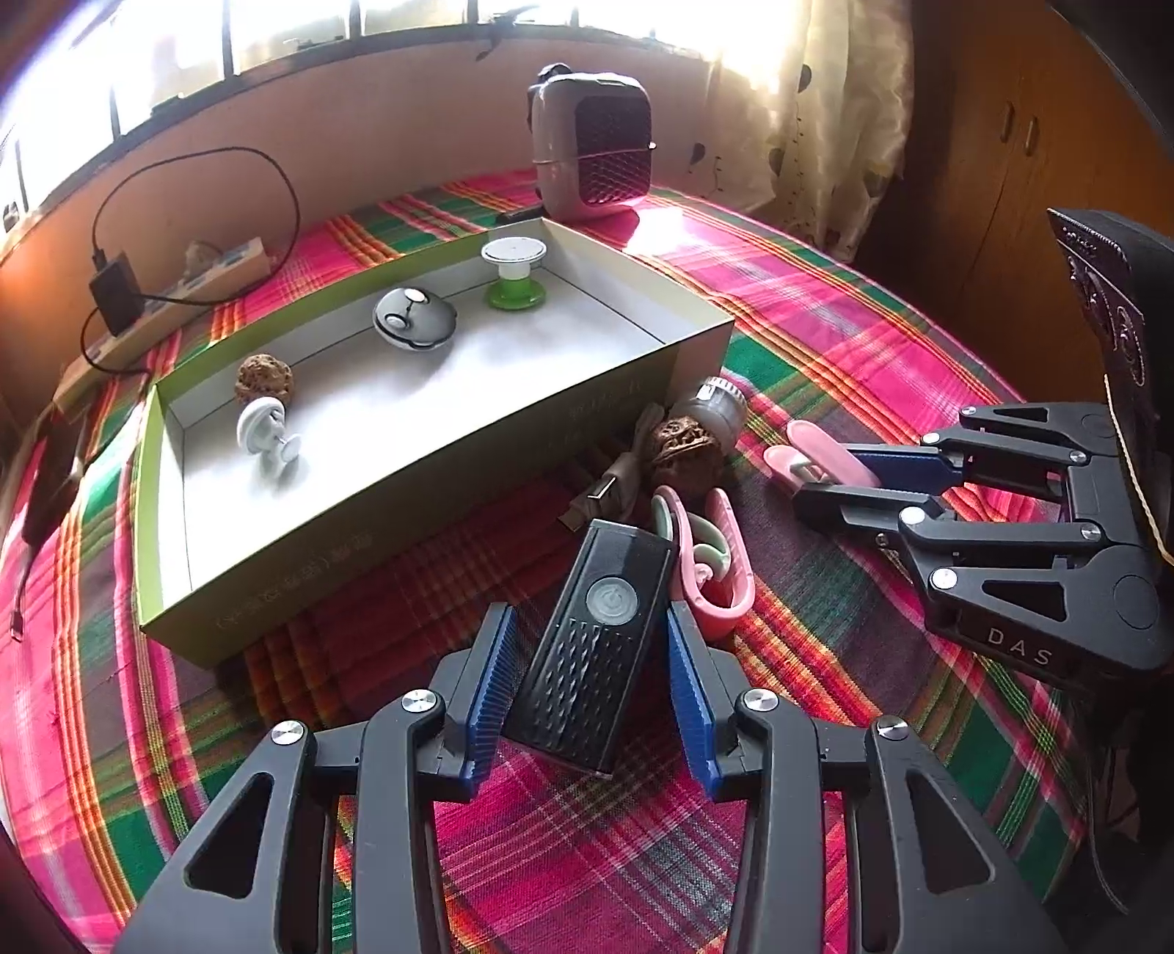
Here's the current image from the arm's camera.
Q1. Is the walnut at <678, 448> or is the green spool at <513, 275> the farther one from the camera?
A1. It would be the green spool.

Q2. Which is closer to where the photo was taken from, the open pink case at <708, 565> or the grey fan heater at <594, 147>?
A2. The open pink case, by the look of it.

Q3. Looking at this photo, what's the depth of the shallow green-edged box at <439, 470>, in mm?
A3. Roughly 123mm.

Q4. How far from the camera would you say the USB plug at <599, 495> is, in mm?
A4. Looks like 134mm.

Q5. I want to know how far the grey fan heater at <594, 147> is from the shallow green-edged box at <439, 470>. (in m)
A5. Somewhere around 0.30m.

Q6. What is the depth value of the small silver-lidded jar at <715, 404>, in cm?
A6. It's 15cm away.

